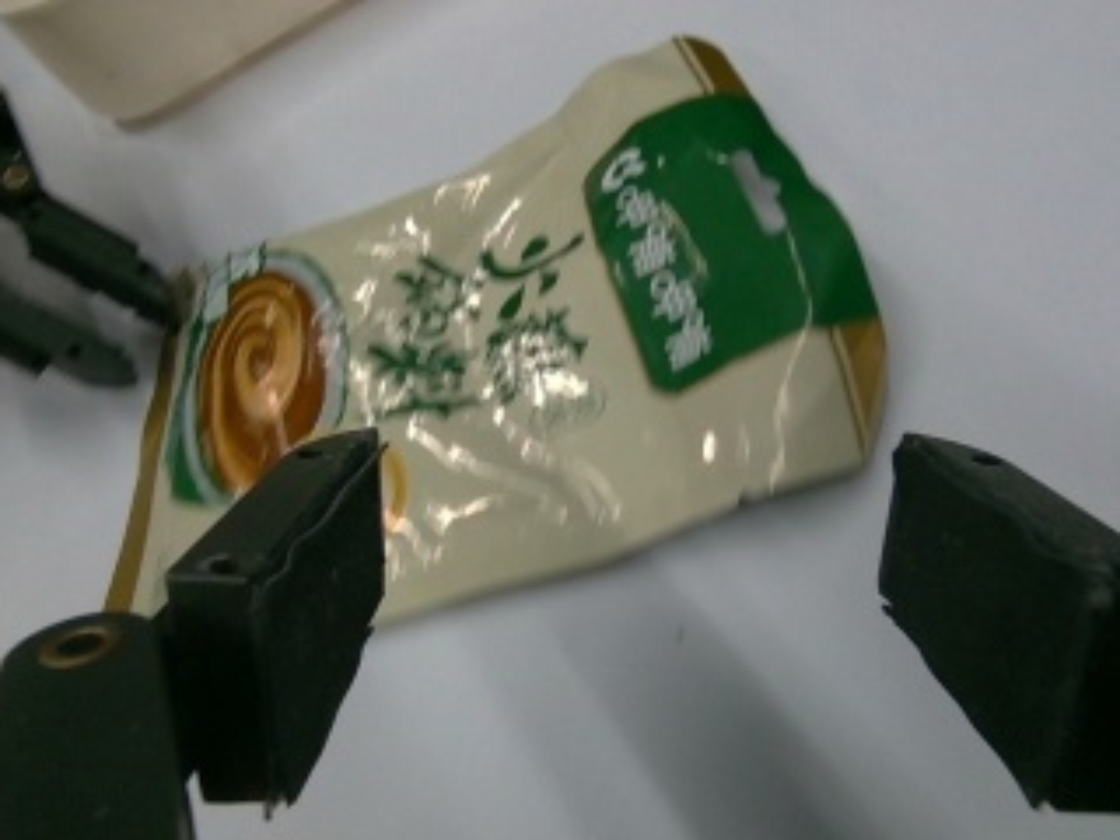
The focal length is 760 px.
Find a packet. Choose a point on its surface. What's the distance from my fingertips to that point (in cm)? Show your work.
Where the fingertips would meet: at (619, 464), depth ≈ 11.2 cm
Packet: at (589, 320), depth ≈ 17.1 cm
Forward = object depth - fingertip depth = 17.1 - 11.2 = 5.9 cm
Right of the fingertips ≈ -0.2 cm
Down from the fingertips ≈ -2.9 cm
Distance = √(forward² + right² + down²) = √(5.9² + (-0.2)² + (-2.9)²) = 6.6 cm
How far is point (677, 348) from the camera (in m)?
0.160
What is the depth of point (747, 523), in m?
0.150
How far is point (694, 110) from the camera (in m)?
0.182
